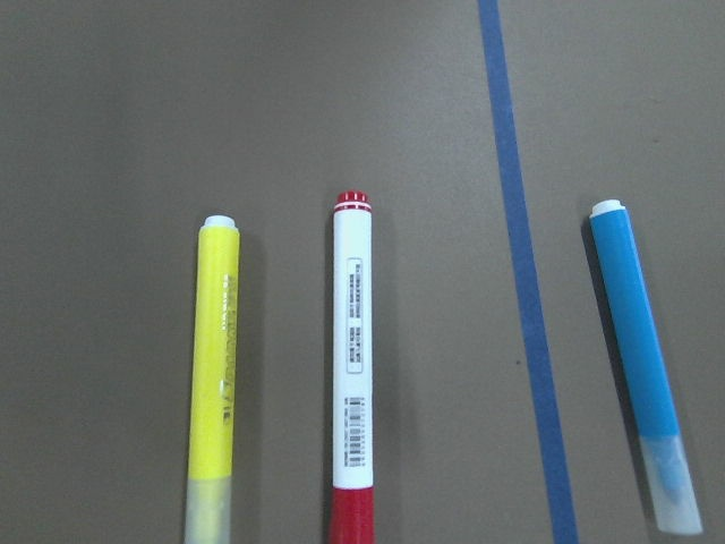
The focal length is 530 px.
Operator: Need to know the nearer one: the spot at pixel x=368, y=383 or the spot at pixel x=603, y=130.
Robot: the spot at pixel x=368, y=383
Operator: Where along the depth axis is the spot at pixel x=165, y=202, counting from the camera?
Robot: 8.6 in
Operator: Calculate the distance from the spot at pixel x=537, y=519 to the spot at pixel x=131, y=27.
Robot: 10.8 in
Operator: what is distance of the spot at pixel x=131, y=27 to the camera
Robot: 9.4 in
